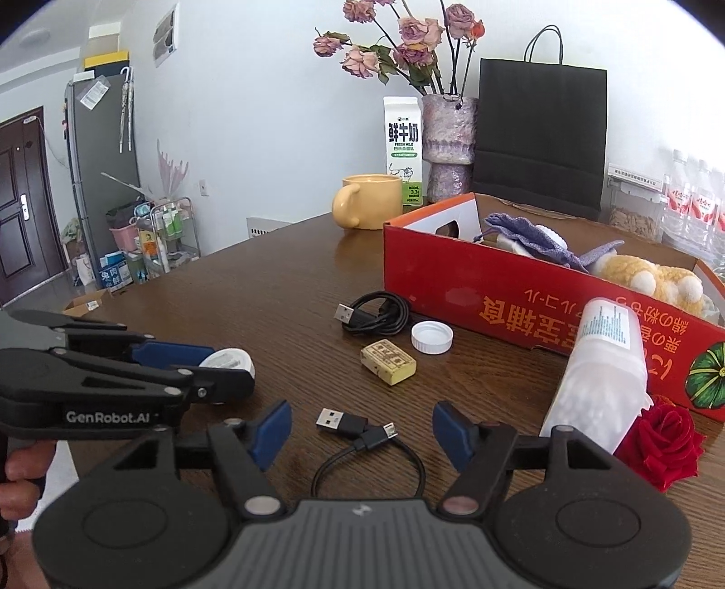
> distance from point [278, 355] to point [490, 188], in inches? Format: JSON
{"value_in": 21.3}
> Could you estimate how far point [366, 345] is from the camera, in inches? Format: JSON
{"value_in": 8.8}
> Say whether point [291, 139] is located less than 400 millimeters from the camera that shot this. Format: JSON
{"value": false}
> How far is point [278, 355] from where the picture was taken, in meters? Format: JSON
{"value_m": 0.239}
